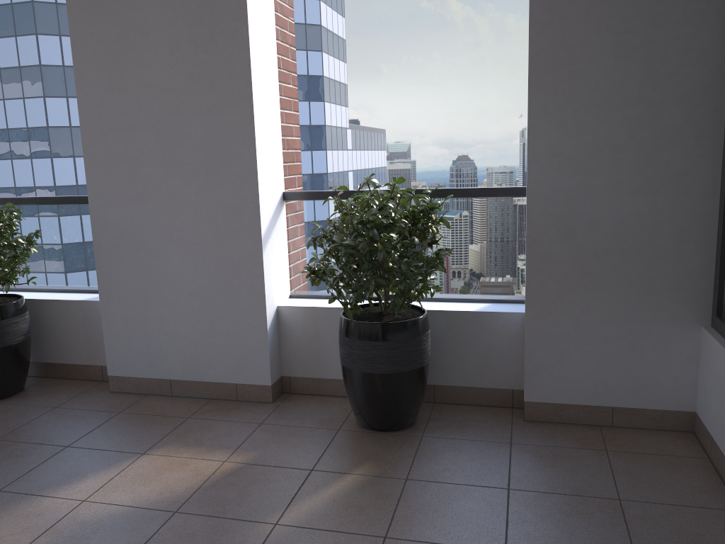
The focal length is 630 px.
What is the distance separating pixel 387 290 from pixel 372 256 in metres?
0.24

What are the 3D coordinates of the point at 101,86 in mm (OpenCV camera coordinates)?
(-1354, -965, 3258)

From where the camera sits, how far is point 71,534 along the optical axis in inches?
87.5

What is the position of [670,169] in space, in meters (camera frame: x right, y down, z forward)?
(1.31, -0.43, 2.67)

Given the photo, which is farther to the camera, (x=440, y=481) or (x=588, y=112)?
(x=588, y=112)

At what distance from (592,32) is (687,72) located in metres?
0.42

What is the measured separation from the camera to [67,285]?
396 cm

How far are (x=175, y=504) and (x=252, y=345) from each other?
1.06m

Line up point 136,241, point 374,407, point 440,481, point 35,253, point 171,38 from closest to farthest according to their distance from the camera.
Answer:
point 440,481 → point 374,407 → point 171,38 → point 136,241 → point 35,253

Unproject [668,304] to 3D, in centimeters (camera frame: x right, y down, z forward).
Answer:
(135, 14, 277)

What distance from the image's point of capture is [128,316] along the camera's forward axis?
11.4ft

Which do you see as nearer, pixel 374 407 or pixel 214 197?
pixel 374 407

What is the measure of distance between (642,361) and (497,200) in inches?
40.6

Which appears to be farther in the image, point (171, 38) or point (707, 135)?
point (171, 38)

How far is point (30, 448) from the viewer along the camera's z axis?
9.55 ft

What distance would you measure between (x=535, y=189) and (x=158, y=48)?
198 cm

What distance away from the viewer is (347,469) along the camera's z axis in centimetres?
262

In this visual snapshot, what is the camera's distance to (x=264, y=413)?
3.23 meters

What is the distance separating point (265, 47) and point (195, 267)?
3.91 feet

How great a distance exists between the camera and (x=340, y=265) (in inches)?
108

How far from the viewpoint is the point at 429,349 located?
9.73 ft

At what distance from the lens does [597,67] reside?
8.75ft

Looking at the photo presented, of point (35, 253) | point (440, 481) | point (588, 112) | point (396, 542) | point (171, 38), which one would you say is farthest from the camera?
point (35, 253)
